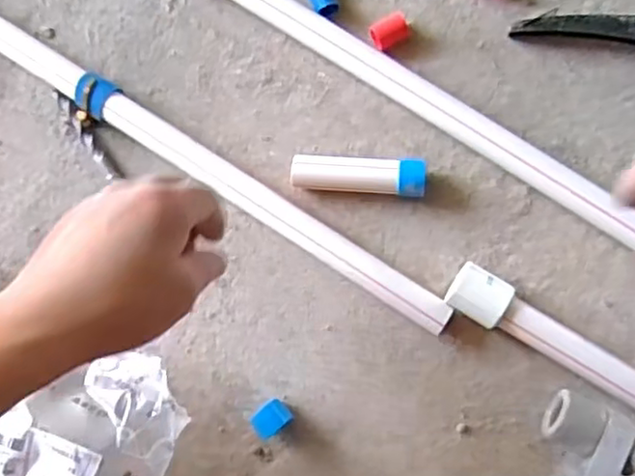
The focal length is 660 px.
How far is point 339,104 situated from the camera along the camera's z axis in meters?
0.527

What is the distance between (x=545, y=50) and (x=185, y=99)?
0.947 ft

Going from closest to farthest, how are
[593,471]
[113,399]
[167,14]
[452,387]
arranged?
1. [593,471]
2. [113,399]
3. [452,387]
4. [167,14]

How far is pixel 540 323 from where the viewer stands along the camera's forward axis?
1.548ft

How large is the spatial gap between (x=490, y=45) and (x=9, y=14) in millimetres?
400

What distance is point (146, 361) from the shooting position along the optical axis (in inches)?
17.63

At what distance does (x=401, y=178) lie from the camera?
492 millimetres

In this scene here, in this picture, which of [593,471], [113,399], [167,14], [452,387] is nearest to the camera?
[593,471]

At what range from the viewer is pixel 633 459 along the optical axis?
0.396 metres

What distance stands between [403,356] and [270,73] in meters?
0.249

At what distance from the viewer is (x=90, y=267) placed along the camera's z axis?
32.0cm

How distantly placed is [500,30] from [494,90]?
0.047 metres

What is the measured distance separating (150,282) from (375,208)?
0.231 metres

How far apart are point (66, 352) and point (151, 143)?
0.245m

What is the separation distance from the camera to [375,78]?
516 millimetres

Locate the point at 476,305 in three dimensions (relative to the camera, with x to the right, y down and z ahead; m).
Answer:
(0.114, 0.049, 0.472)

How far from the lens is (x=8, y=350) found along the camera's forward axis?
29.5 cm

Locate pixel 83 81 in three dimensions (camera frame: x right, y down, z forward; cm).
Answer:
(-18.4, -12.3, 52.2)

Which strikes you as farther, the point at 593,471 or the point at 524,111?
the point at 524,111

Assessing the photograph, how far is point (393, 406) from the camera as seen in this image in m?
0.502

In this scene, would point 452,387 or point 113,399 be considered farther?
point 452,387

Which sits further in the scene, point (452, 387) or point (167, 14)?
point (167, 14)

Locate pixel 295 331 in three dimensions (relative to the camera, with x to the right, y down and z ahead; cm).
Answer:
(-1.7, 7.4, 51.7)
